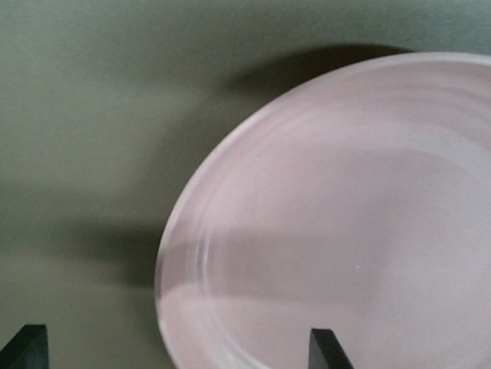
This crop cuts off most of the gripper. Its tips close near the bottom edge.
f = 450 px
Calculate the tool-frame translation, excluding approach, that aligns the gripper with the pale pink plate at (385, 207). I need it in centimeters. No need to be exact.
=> right 9 centimeters, up 5 centimeters
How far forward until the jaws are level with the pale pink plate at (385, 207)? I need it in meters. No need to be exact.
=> 0.03 meters
